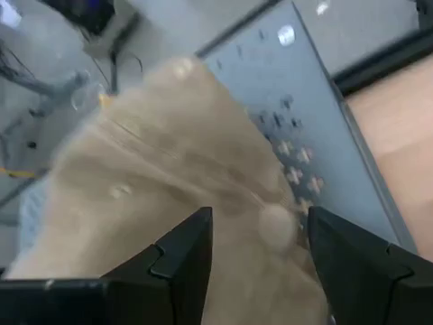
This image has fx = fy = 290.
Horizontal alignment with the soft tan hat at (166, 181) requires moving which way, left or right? left
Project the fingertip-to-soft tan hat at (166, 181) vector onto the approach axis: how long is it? 2.6 cm
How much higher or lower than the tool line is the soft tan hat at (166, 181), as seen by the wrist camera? up 0.3 cm
